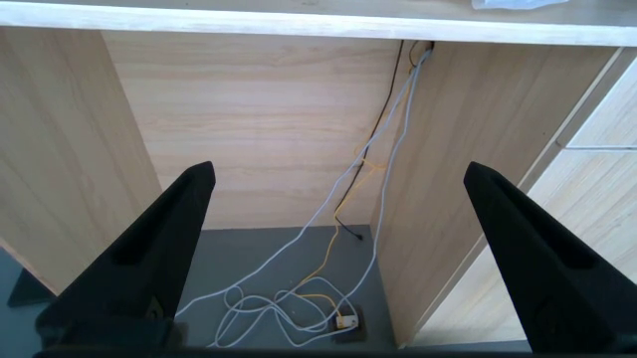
Question: Find the distance between the surface at [103, 238] and the camera.
Answer: 74.3 cm

Question: From this vantage point, how far off is the surface at [397, 255]?
Answer: 102.3 cm

Question: The surface at [144, 187] — depth?
Answer: 94.7 cm

Question: Which sits further from the lens, the surface at [287, 250] or the surface at [513, 152]?
Answer: The surface at [287, 250]

Question: Camera-to-surface at [234, 75] range?
Answer: 82.7 cm

